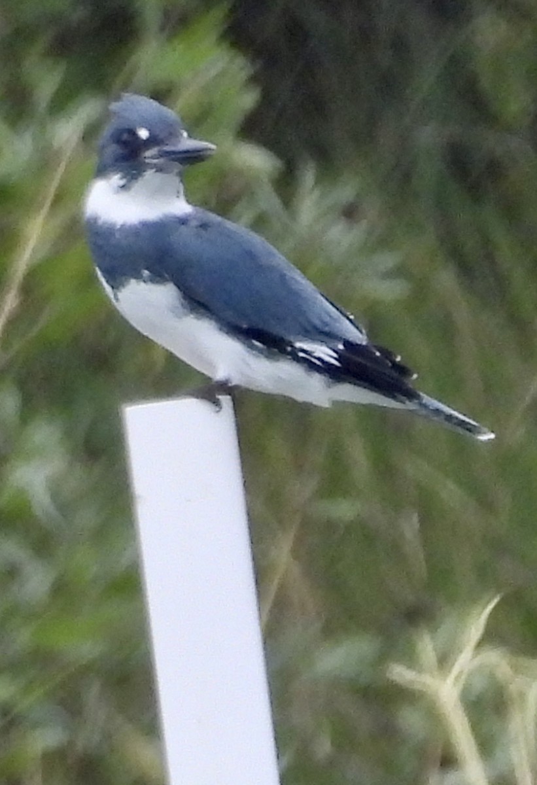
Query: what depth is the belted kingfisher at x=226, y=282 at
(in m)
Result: 1.171 metres
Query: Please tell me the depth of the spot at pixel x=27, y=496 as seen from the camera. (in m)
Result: 1.293 metres
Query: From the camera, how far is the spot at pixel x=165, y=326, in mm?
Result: 1165 millimetres
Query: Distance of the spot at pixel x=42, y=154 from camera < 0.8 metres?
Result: no
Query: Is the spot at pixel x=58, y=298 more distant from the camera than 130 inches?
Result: no
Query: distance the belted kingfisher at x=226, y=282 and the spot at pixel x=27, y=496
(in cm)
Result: 21.3 centimetres
